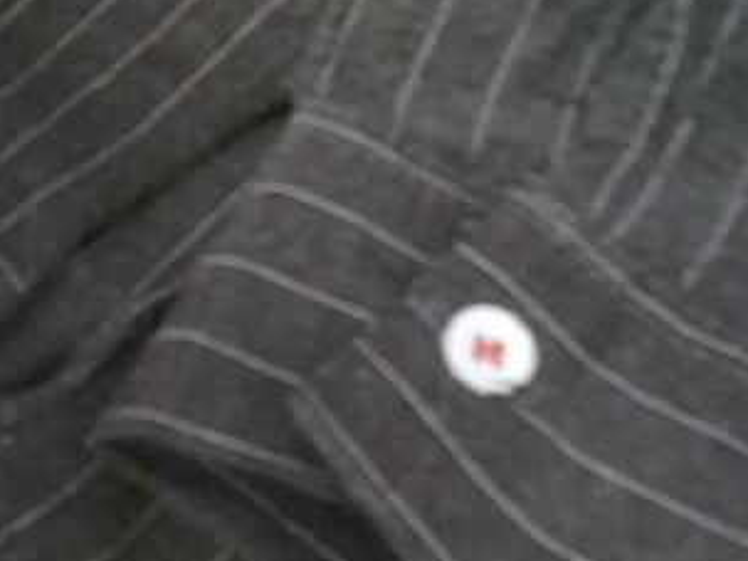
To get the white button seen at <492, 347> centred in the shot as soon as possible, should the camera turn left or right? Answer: right
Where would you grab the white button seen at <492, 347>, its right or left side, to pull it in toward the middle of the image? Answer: left
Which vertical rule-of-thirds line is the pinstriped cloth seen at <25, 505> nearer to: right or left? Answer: left
